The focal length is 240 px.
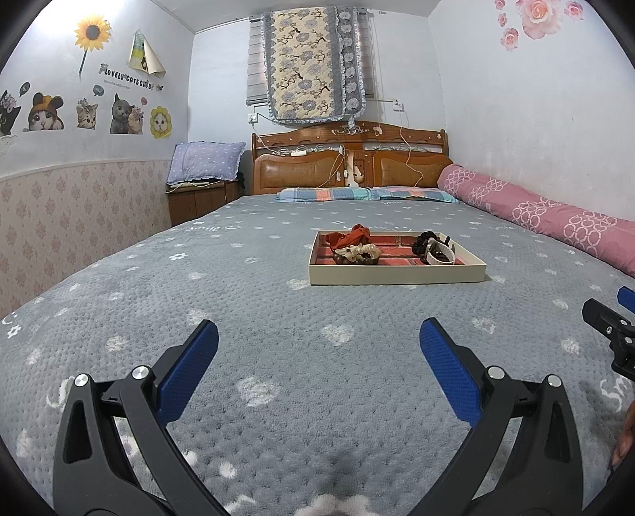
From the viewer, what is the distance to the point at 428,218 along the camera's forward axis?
3.346 feet

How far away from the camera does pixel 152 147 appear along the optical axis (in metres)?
1.546

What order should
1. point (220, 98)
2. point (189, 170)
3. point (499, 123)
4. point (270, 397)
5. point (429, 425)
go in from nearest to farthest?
point (429, 425) → point (270, 397) → point (499, 123) → point (189, 170) → point (220, 98)

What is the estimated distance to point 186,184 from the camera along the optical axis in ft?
5.833

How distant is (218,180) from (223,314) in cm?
175.9

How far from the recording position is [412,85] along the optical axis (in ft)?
5.941

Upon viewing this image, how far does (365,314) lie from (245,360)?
16.6 cm

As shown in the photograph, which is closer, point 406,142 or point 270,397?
point 270,397

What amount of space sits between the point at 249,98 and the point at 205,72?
68.2 centimetres

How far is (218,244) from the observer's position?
0.650 meters

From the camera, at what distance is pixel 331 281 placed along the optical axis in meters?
0.406

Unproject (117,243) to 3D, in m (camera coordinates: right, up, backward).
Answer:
(-1.347, 0.063, -1.242)

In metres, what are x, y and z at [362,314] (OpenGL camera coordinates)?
(0.060, -0.082, -0.319)

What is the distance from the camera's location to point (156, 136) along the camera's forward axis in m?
1.578

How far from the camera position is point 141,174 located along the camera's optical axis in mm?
1458

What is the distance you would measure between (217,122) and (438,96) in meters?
2.180

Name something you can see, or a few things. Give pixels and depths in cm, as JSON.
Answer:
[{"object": "cream tray", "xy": [397, 274], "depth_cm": 39.2}, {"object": "white-strapped watch", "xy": [441, 256], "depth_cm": 47.5}, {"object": "black scrunchie", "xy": [424, 240], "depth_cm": 51.4}, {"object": "orange scrunchie", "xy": [348, 239], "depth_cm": 50.0}, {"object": "grey bedspread", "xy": [246, 318], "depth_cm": 31.3}, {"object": "nightstand", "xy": [199, 199], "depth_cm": 182.0}]
